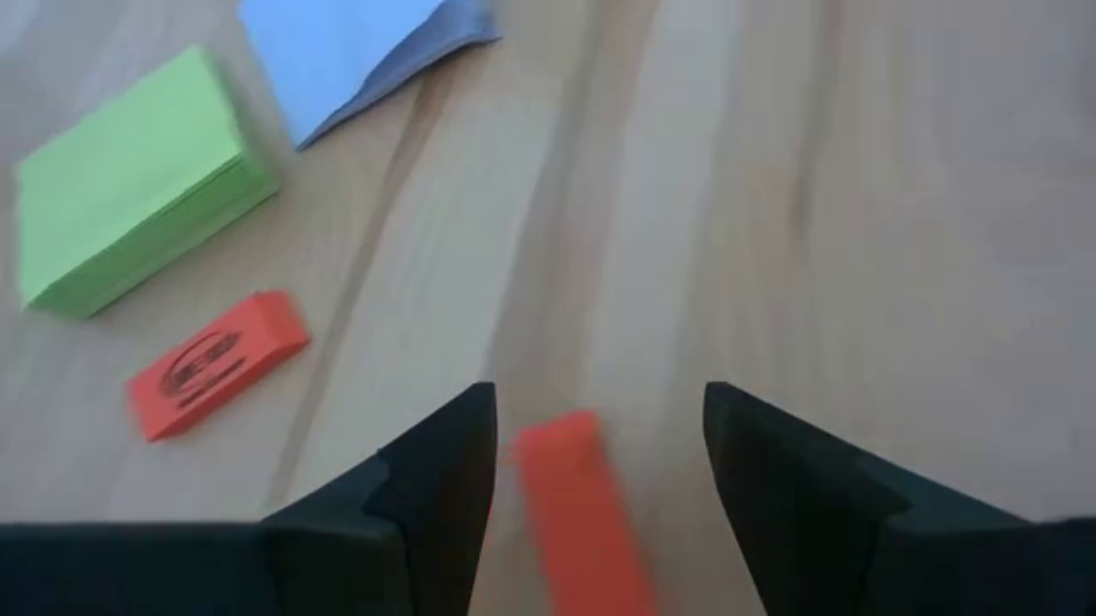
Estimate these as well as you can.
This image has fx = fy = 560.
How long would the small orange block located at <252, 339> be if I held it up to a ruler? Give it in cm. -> around 4.9 cm
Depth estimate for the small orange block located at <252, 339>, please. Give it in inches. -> around 5.9 in
